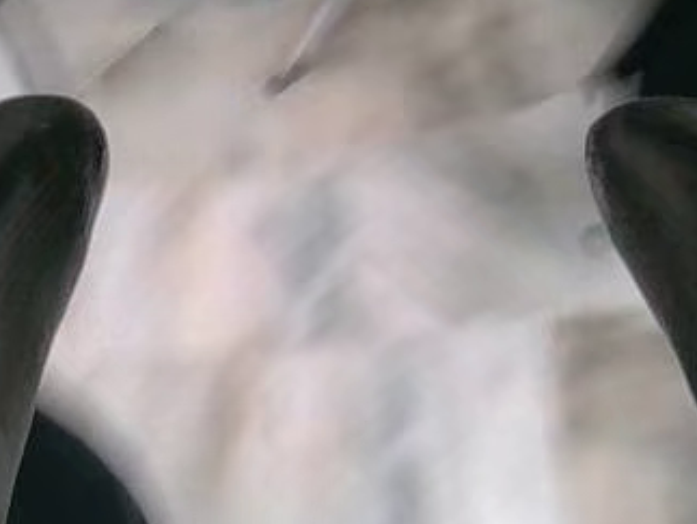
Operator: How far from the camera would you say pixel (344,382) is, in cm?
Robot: 100 cm from the camera.
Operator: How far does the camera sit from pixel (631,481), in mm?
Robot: That's 1002 mm.
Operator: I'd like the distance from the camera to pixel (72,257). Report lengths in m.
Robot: That's 0.09 m.
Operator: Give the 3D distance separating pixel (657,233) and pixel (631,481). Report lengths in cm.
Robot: Best guess: 98 cm.
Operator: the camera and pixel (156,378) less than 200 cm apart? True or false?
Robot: true
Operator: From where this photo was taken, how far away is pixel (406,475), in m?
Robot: Its depth is about 0.96 m.
